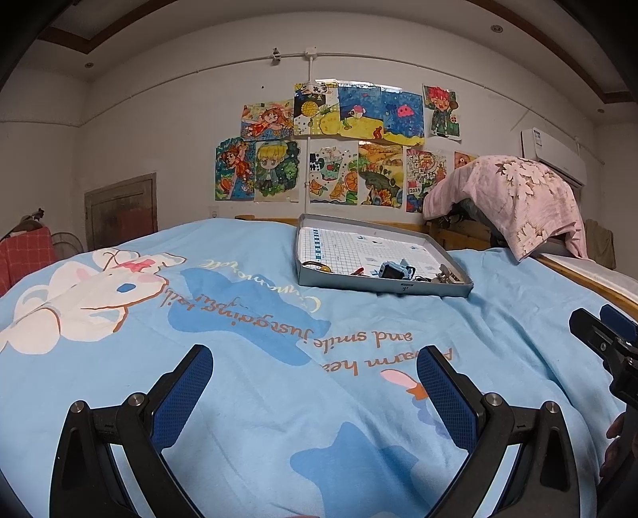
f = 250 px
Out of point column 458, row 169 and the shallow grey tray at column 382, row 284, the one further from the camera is point column 458, row 169.
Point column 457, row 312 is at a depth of 34.6cm.
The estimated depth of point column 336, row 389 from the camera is 18.9cm.
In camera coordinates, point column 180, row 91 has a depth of 107.7cm.
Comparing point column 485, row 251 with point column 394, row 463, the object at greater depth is point column 485, row 251.
